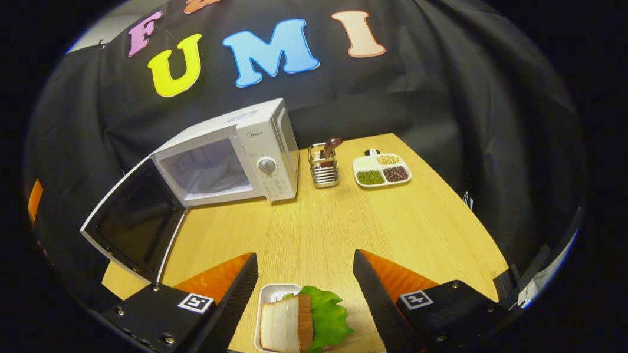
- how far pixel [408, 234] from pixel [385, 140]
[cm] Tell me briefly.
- Estimated: 49.0 centimetres.
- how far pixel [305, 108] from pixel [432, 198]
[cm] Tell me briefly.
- Estimated: 58.4 centimetres.
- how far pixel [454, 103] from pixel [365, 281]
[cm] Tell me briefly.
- Estimated: 87.8 centimetres.
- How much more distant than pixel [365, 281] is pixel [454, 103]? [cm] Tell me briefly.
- Pixel [454, 103] is farther by 48.6 centimetres.
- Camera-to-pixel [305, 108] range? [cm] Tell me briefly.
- I'd say 70.8 centimetres.
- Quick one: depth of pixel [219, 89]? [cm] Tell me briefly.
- I'd say 62.8 centimetres.
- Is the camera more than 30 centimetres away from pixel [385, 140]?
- yep
